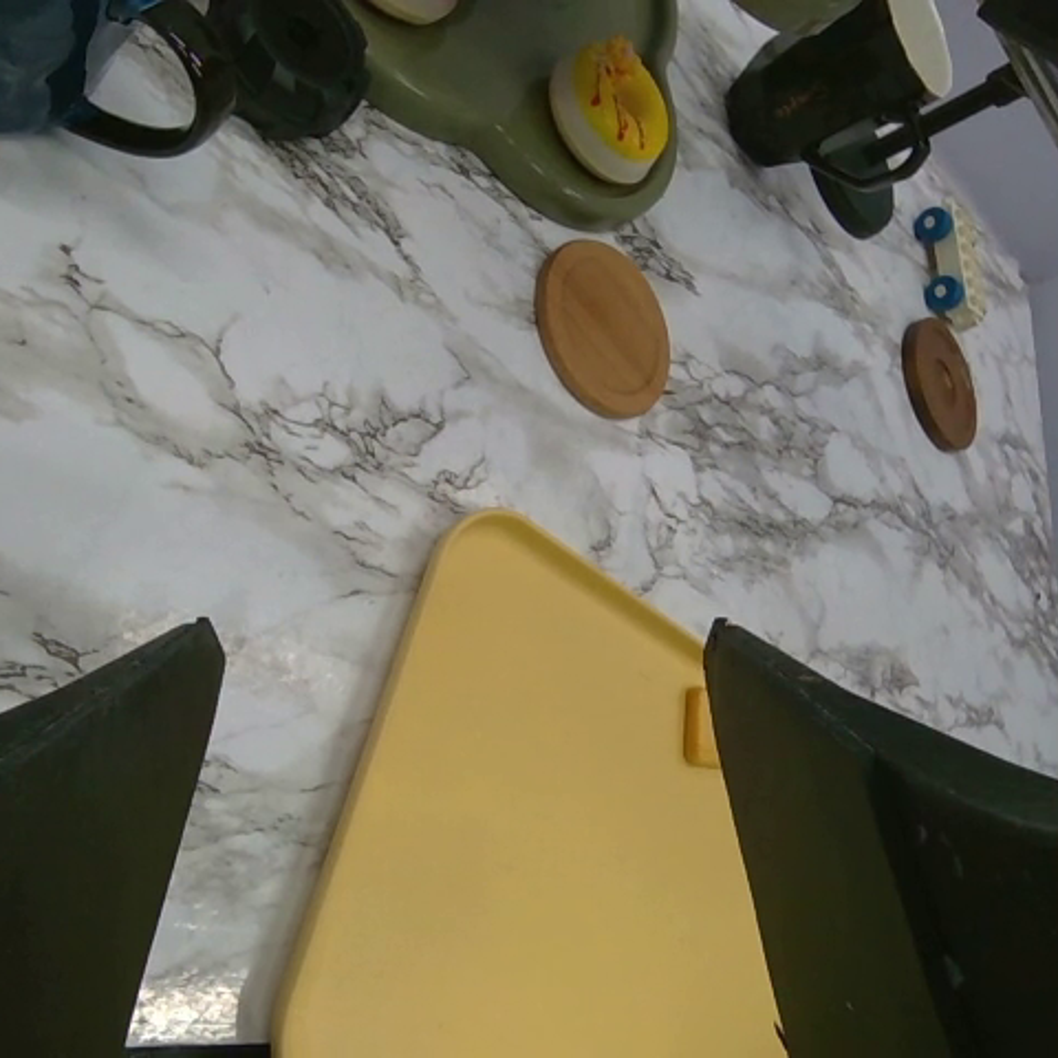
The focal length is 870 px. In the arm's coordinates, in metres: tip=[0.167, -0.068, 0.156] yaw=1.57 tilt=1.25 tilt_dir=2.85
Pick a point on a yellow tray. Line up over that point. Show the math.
Yellow tray: at (532, 893)
Going straight down, the gripper lands at: (159, 701)
Gap right in the image ≈ 0.150 m
Gap up in the image ≈ -0.067 m
Image right, in the arm's axes = (cos(yaw), sin(yaw)) = (cos(1.57), sin(1.57)) = (0.001, 1.000)
Image up, in the arm's axes = (-sin(yaw), cos(yaw)) = (-1.000, 0.001)
Move = gap right × image right + gap up × image up = 0.150 × (0.001, 1.000) + (-0.067) × (-1.000, 0.001) = (0.067, 0.150) m
Goal = tip + move = (0.167, -0.068) + (0.067, 0.150) = (0.234, 0.082) m
Distance to move = √(0.067² + 0.150²) = 0.164 m
Lined up already (within 0.02 m)? 0.164 ≥ 0.02, so no
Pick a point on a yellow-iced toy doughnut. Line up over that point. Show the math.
Yellow-iced toy doughnut: at (607, 100)
Going straight down, the gripper lands at: (159, 701)
Gap right in the image ≈ 0.169 m
Gap up in the image ≈ 0.287 m
Image right, in the arm's axes = (cos(yaw), sin(yaw)) = (cos(1.57), sin(1.57)) = (0.001, 1.000)
Image up, in the arm's axes = (-sin(yaw), cos(yaw)) = (-1.000, 0.001)
Move = gap right × image right + gap up × image up = 0.169 × (0.001, 1.000) + 0.287 × (-1.000, 0.001) = (-0.287, 0.169) m
Goal = tip + move = (0.167, -0.068) + (-0.287, 0.169) = (-0.120, 0.101) m
Distance to move = √((-0.287)² + 0.169²) = 0.333 m
Lined up already (within 0.02 m)? 0.333 ≥ 0.02, so no
